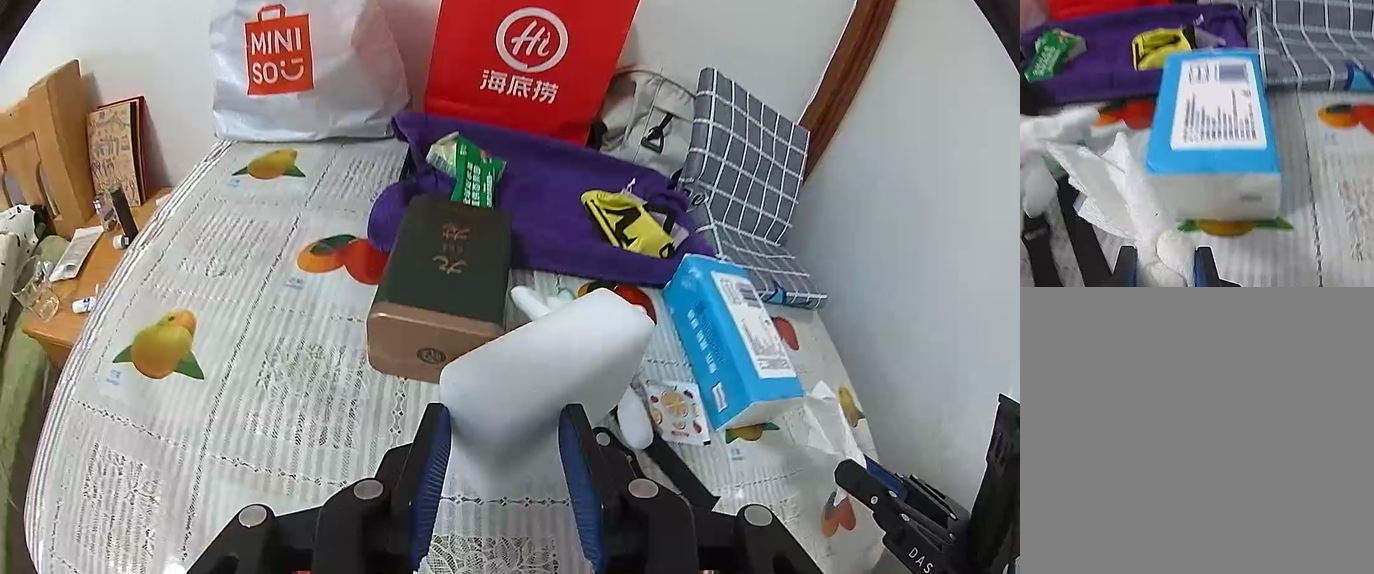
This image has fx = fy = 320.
<question>How far apart, point to point, are the point at (1144, 204) and the crumpled white tissue @ (1107, 174)?
A) 2.8 inches B) 1.3 inches C) 1.9 inches</question>
<answer>B</answer>
<question>From the camera, how far is the point at (1132, 193)?
A) 5.4 inches B) 10.1 inches</question>
<answer>A</answer>
<question>i need the depth for the crumpled white tissue @ (1107, 174)
A) 42.8 inches B) 11.5 inches C) 5.9 inches D) 22.2 inches</question>
<answer>C</answer>
<question>Could you tell me how far apart the point at (1241, 114) and the black strap @ (1042, 263) really are?
A) 3.6 inches B) 7.5 inches</question>
<answer>B</answer>
<question>Quick one: depth of the point at (1144, 204)?
A) 2.8 inches B) 5.1 inches C) 1.5 inches D) 9.4 inches</question>
<answer>B</answer>
<question>Less than 30 inches from the camera: is that where the point at (1241, 14) is?
A) No B) Yes</question>
<answer>B</answer>
<question>What distance is the black strap @ (1042, 263) from the camera at?
A) 2.9 inches B) 5.0 inches C) 8.4 inches D) 1.7 inches</question>
<answer>C</answer>
